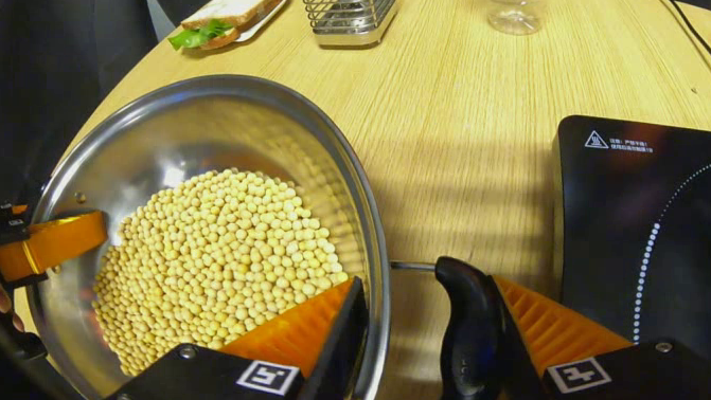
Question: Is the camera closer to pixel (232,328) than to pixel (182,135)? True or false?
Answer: True

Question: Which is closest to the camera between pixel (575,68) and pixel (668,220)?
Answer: pixel (668,220)

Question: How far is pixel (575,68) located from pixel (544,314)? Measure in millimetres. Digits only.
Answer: 249

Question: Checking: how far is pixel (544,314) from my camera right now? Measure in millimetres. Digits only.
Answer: 100

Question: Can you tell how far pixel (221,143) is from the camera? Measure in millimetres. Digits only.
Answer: 221

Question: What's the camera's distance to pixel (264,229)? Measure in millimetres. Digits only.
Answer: 213

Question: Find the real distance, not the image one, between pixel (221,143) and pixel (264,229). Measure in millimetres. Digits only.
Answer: 72

